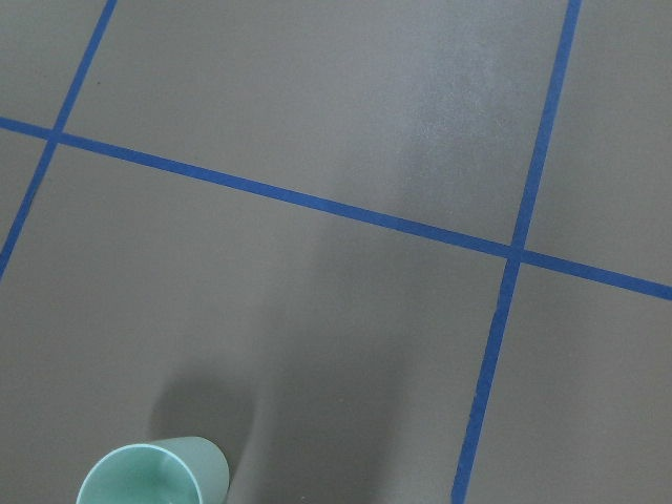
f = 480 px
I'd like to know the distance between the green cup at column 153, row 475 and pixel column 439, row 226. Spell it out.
twenty-eight centimetres
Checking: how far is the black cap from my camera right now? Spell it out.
black cap not visible
